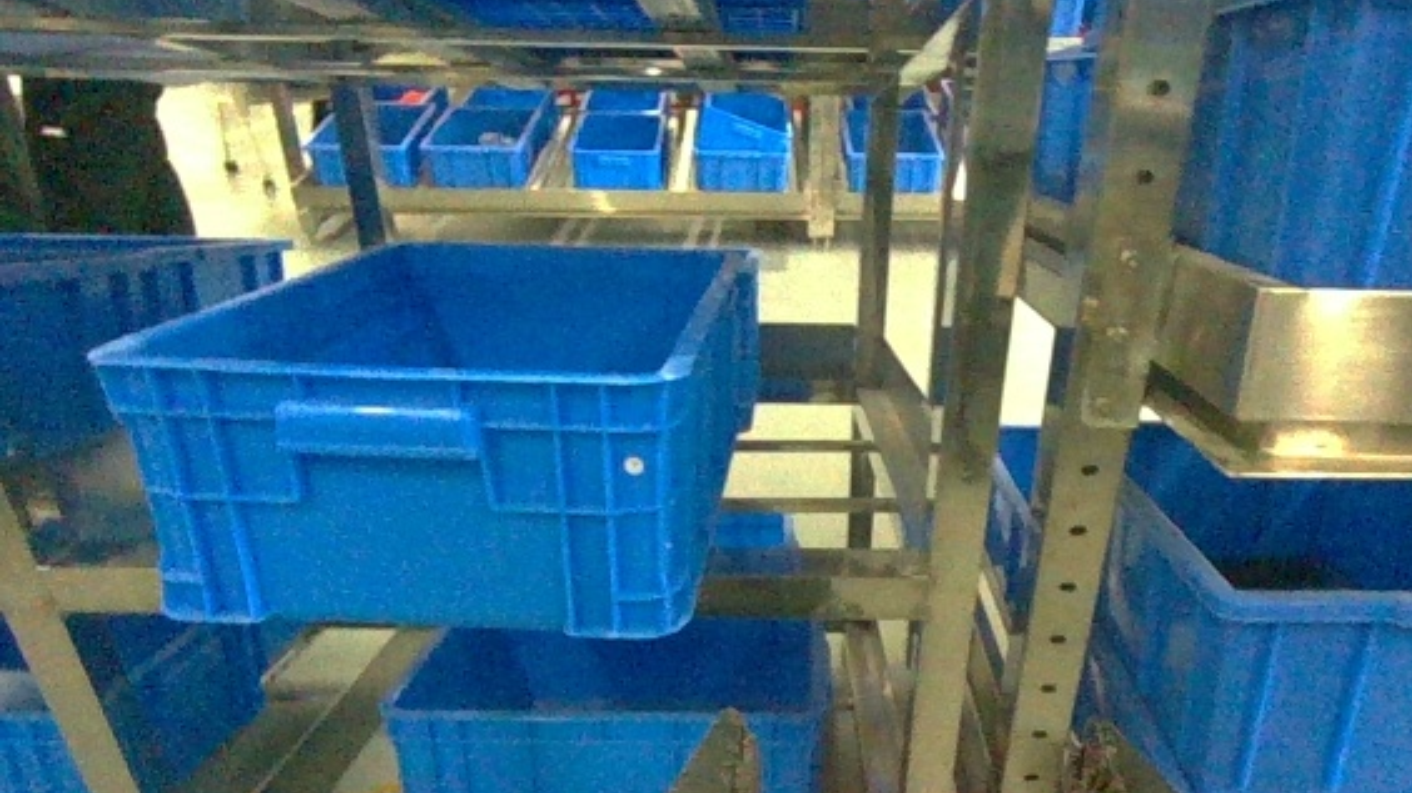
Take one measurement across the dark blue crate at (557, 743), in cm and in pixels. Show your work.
True size ~ 40.9 cm
Endpoints: (396, 751), (821, 730)
Size in the image = sqrt((821 - 396)**2 + (751 - 730)**2) = 426 px
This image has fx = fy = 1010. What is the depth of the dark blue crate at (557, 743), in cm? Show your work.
Distance = focal length * true size / size in the image = 1010 * 40.9 / 426 = 97.0 cm
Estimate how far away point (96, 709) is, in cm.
77.8
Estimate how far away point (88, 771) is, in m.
0.806
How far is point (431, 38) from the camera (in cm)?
84.0
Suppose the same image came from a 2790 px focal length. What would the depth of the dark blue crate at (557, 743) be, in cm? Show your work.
Distance = focal length * true size / size in the image = 2790 * 40.9 / 426 = 267.9 cm
